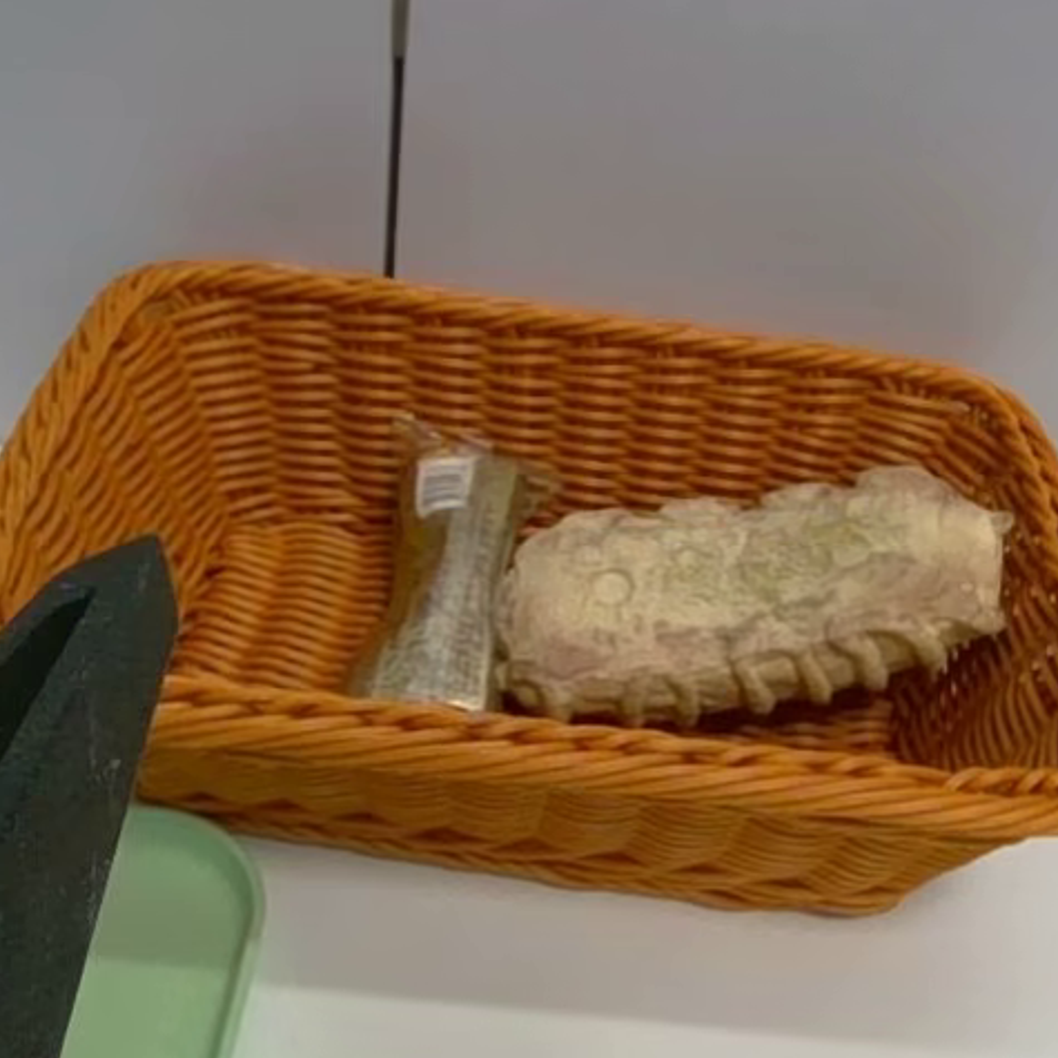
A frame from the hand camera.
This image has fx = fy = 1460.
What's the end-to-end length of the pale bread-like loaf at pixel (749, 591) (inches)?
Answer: 5.7 in
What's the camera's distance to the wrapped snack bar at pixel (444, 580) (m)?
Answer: 0.414 m
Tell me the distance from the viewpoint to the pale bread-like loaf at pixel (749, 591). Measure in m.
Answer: 0.416 m
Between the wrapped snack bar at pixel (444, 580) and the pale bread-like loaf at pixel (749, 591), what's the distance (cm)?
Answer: 8.7 cm
